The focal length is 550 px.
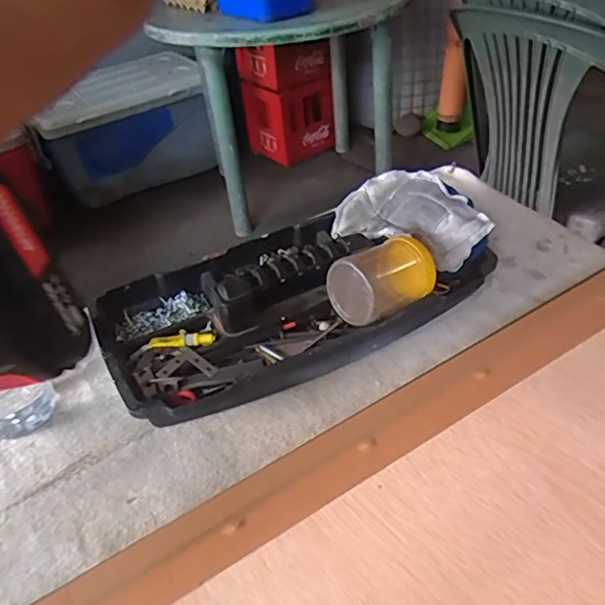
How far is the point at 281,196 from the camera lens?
2.46 metres

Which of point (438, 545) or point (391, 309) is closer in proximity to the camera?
point (438, 545)

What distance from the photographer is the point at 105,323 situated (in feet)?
1.73

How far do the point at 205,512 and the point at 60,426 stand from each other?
0.16 m

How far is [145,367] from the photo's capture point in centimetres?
47.5

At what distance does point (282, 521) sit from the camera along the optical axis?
36.9 centimetres

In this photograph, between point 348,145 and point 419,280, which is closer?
point 419,280

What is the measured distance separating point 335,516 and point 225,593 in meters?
0.08

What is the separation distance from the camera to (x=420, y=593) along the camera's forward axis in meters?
0.32

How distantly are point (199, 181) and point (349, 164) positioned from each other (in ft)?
2.29

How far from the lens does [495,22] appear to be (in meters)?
1.04

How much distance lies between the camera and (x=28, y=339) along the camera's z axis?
252mm

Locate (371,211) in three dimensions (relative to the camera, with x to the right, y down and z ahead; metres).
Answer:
(0.074, -0.098, 0.599)

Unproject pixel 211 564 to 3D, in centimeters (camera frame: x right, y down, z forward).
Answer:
(-5.8, 16.6, 34.9)

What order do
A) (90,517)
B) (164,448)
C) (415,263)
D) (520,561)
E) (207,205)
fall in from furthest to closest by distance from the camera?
(207,205) → (415,263) → (164,448) → (90,517) → (520,561)

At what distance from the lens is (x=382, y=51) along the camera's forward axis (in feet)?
5.98

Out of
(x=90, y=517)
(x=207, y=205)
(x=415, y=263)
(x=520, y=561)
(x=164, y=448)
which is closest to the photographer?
(x=520, y=561)

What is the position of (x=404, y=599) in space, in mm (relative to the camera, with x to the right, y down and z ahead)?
(59, 173, 322)

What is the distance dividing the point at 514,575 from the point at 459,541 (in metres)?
0.04

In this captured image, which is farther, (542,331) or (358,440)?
(542,331)

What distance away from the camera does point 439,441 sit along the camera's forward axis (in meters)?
0.41

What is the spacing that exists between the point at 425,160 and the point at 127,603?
9.013 feet

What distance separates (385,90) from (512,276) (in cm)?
150.4
